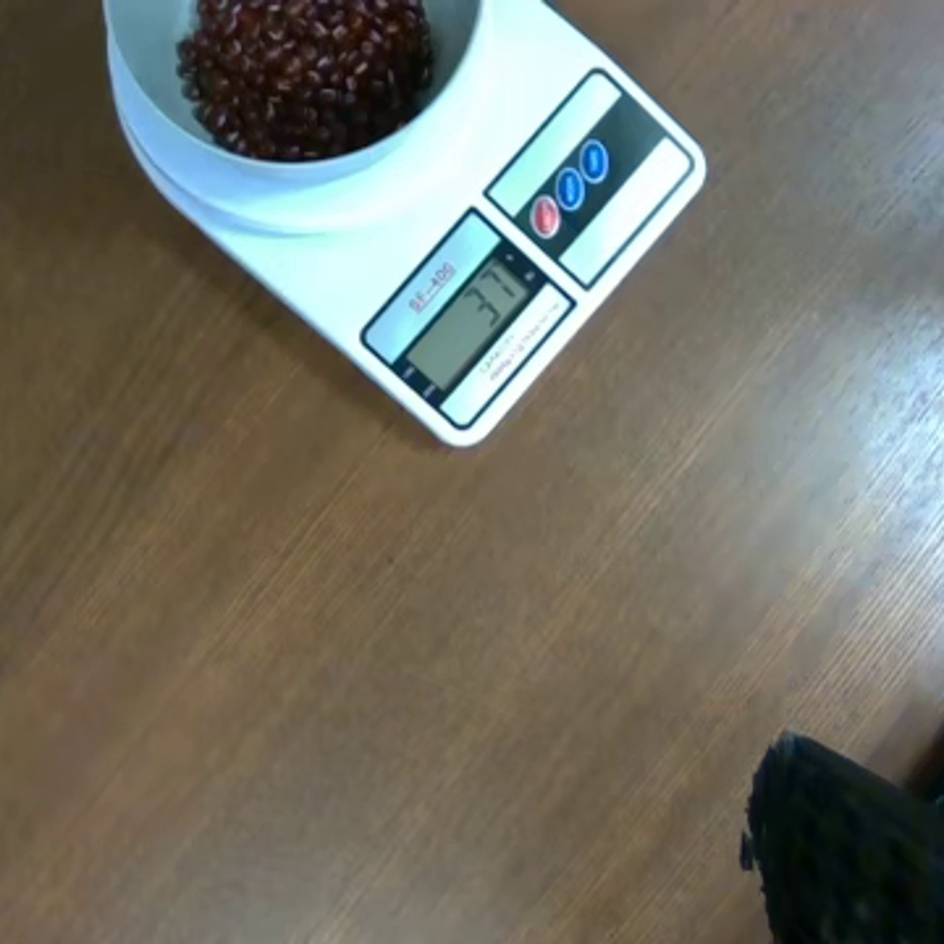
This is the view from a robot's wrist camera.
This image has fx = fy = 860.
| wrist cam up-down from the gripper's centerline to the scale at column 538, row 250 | Up: 0.005 meters |
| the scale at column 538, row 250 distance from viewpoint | 0.330 meters |
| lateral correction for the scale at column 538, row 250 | Right |
